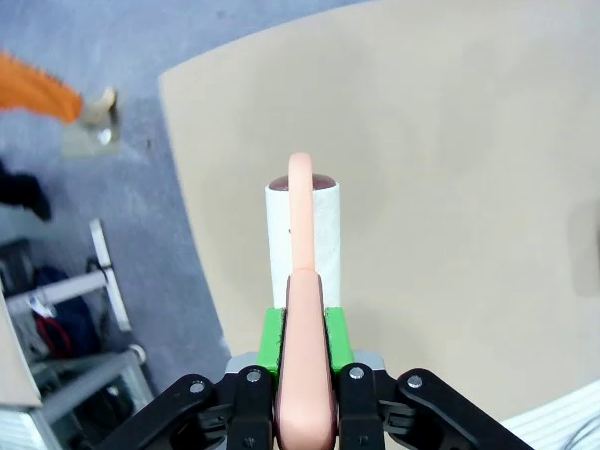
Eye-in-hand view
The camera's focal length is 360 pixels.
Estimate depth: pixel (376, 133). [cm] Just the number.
41.6
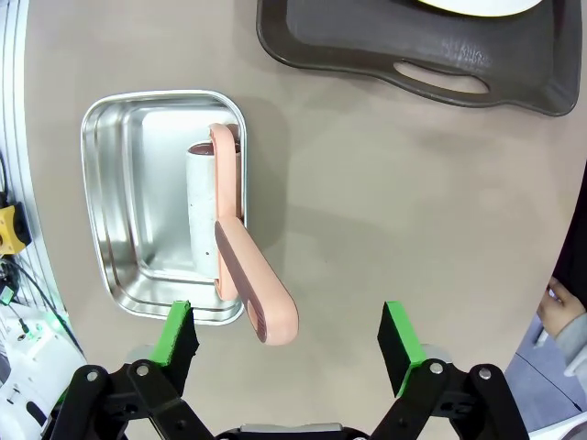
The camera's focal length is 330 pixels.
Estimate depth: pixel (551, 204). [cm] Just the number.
27.8
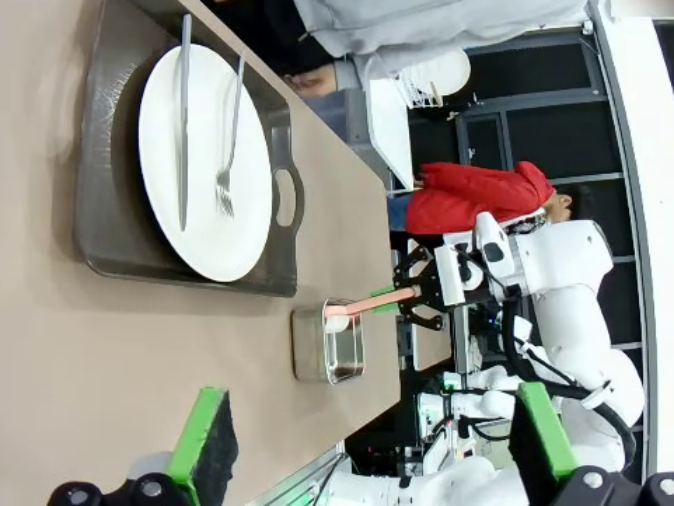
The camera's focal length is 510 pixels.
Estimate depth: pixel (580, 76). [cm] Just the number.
420.7
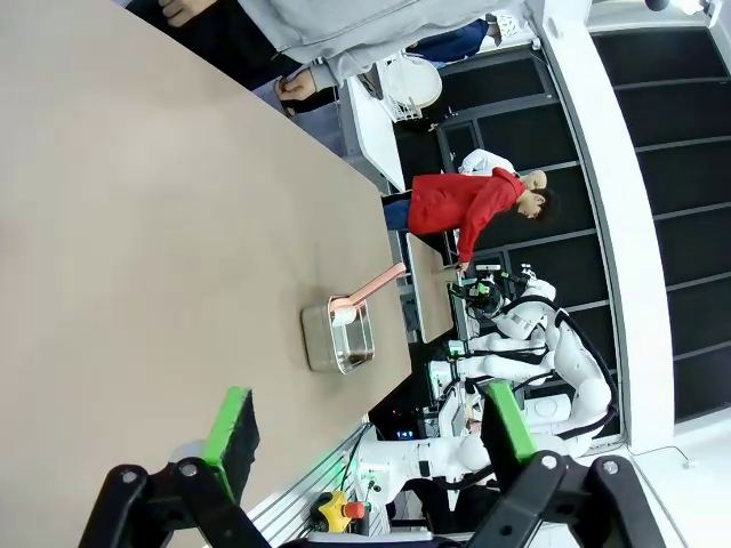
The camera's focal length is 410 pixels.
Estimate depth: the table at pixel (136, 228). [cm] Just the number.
35.9
